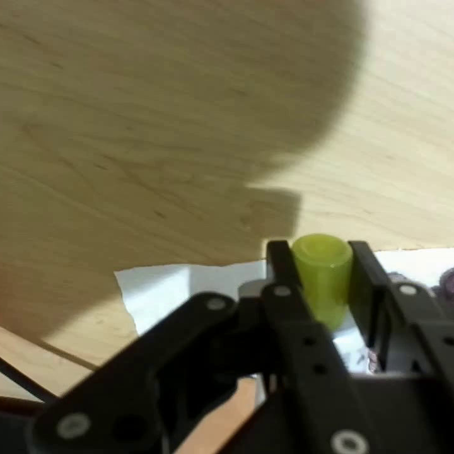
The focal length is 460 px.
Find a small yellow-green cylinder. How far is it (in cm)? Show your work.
Pixel: (323, 251)
Edge pixels: (317, 234), (341, 323)
Apparent size = sqrt((341 - 317)^2 + (323 - 234)^2) = 92 px
Real size: about 3.3 cm
Distance from the camera = focal length * real size / apparent size = 460 * 3.3 / 92 = 16.5 cm
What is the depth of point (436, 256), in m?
0.273
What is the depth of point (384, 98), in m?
0.222
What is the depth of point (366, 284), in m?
0.144
